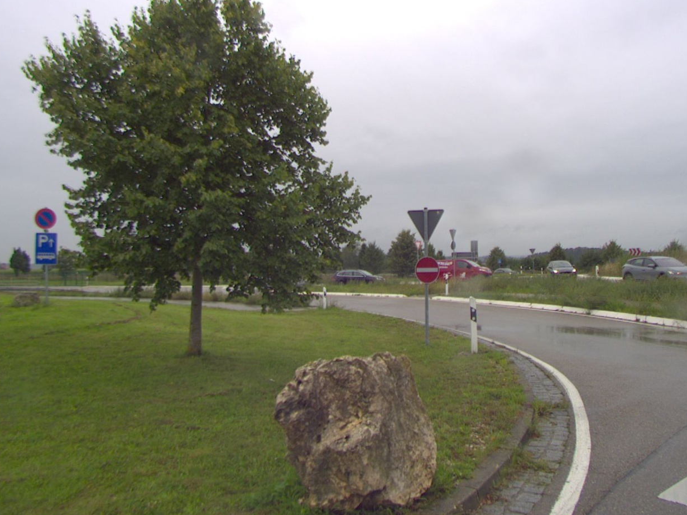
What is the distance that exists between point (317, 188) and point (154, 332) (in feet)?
17.3

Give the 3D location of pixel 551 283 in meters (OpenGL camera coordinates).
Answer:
(10.30, -1.24, -27.15)

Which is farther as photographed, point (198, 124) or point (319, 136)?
point (319, 136)

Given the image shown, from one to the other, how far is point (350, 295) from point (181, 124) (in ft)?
88.9

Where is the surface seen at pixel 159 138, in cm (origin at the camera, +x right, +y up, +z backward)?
(-250, 157, -764)

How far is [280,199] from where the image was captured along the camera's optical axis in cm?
799

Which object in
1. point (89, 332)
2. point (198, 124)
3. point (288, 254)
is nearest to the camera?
point (198, 124)

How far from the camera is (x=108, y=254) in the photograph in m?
6.92

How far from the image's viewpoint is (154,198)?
275 inches

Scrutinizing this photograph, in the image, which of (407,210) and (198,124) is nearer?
(198,124)

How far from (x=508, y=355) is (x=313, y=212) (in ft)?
13.9

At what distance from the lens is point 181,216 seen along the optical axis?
730cm

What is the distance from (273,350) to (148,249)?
406 cm

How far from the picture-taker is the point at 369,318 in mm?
20210

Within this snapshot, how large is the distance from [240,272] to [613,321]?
41.0 feet

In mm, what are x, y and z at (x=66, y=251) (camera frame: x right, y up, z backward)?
(-3652, 73, -7430)

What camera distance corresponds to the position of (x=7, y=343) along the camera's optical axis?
8819mm

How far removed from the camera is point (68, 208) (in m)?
7.71

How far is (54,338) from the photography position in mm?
9654

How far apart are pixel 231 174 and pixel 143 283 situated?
1.94 meters

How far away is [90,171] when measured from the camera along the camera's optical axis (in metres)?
7.39

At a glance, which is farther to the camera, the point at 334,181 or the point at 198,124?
the point at 334,181

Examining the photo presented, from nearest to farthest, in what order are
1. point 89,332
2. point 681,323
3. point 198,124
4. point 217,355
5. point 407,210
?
point 198,124, point 217,355, point 89,332, point 407,210, point 681,323
